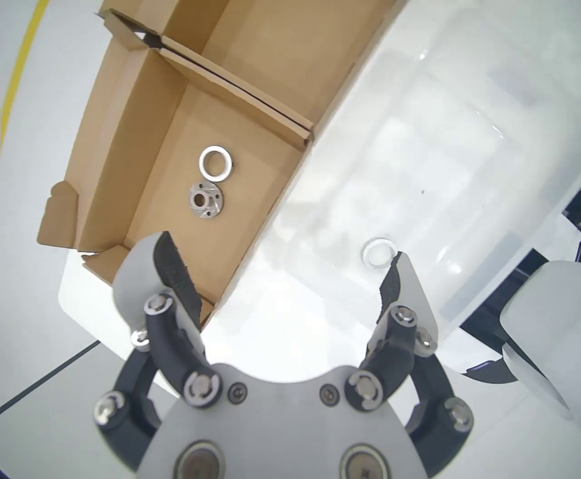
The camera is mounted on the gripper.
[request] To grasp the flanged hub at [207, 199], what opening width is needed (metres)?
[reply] It measures about 0.048 m.
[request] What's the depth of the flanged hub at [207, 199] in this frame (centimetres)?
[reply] 31.0 cm, roughly.
